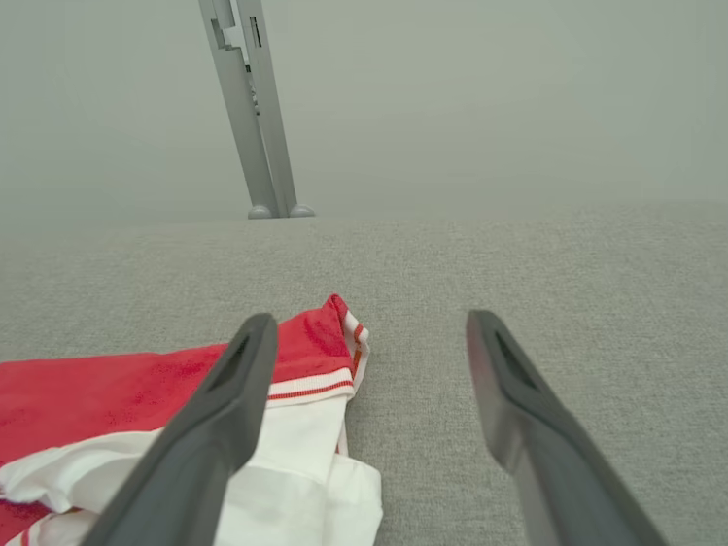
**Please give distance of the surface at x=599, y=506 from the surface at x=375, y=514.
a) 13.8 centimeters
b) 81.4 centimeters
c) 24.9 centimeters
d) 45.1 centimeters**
a)

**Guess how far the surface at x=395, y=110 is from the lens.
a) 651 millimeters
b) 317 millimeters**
a)

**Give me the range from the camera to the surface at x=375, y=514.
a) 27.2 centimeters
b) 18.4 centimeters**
b)

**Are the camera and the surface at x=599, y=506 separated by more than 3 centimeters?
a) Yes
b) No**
a)

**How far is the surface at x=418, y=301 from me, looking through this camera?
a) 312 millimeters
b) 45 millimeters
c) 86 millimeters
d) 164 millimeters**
a)

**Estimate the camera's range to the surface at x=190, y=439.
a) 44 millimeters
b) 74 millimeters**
b)

